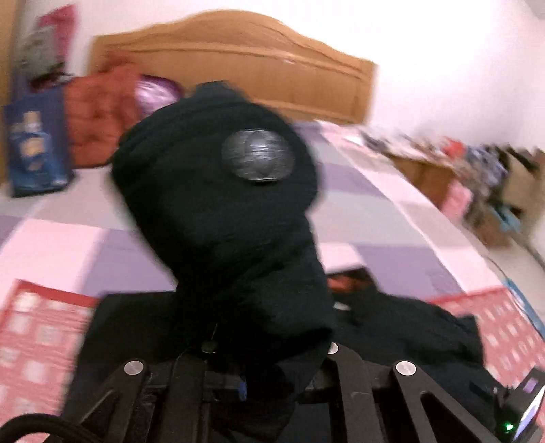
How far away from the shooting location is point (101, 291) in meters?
0.267

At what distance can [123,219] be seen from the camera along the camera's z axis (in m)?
0.393

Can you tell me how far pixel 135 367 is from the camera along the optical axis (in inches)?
2.13

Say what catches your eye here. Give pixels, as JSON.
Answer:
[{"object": "wooden headboard", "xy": [238, 65]}, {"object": "dark garment", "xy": [218, 191]}, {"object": "blue bag", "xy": [36, 143]}]

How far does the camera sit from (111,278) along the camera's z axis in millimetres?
294

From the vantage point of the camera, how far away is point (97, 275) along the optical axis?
0.285 metres
